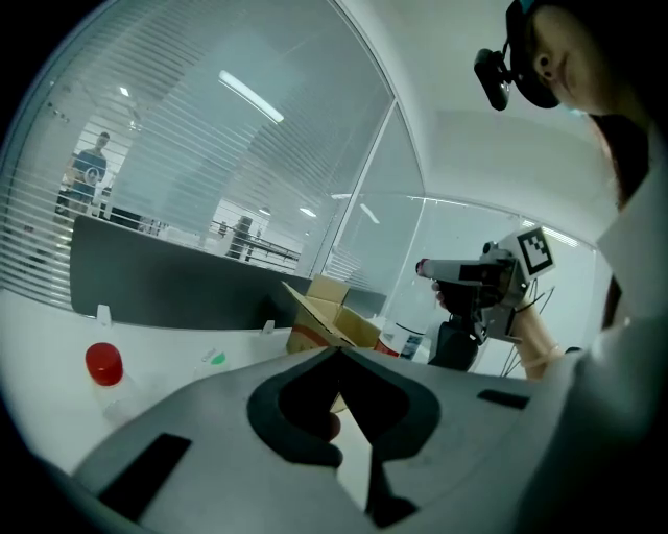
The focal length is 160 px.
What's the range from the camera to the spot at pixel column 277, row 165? 18.7 in or so.
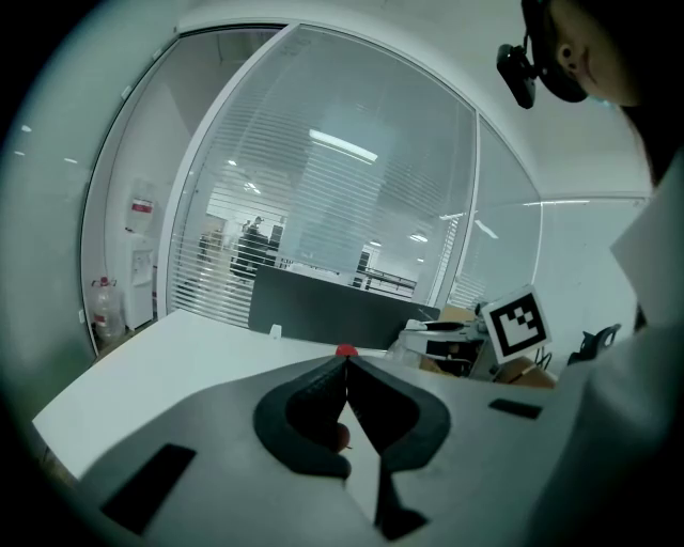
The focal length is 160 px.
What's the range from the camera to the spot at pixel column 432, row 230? 27.3 in or so.
